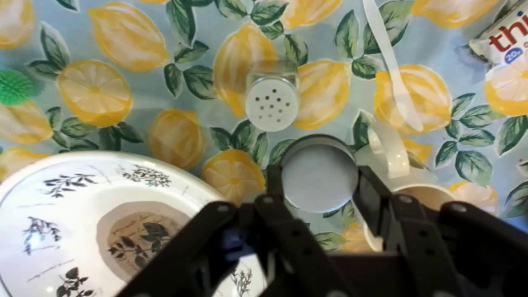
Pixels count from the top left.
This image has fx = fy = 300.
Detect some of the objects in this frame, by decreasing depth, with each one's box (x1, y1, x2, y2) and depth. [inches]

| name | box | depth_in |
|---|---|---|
| white floral bowl | [0, 152, 265, 297] | 15.2 |
| white snack bar wrapper | [469, 0, 528, 66] | 10.7 |
| white mug | [354, 121, 455, 251] | 10.0 |
| salt shaker | [245, 61, 300, 132] | 8.6 |

